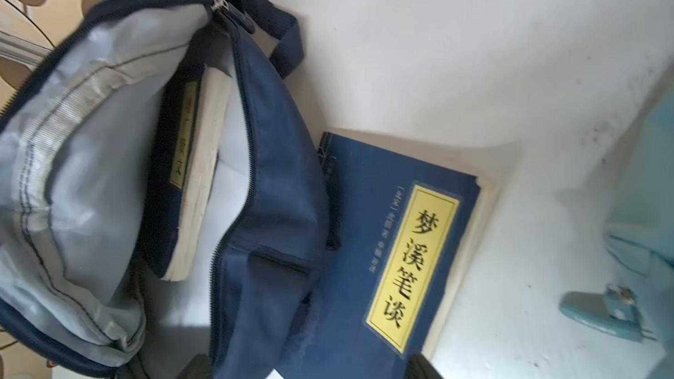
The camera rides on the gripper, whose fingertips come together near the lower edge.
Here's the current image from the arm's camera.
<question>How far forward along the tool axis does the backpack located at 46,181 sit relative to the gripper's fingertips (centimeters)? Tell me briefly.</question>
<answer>Roughly 9.1 cm.</answer>
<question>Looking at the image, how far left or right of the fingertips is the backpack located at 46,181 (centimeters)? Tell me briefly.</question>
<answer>14.3 cm to the left.</answer>
